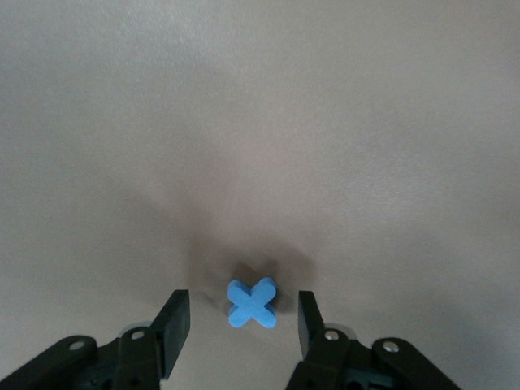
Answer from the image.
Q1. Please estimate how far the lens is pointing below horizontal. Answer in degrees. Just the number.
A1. 81

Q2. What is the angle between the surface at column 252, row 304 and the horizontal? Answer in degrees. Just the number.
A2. 1

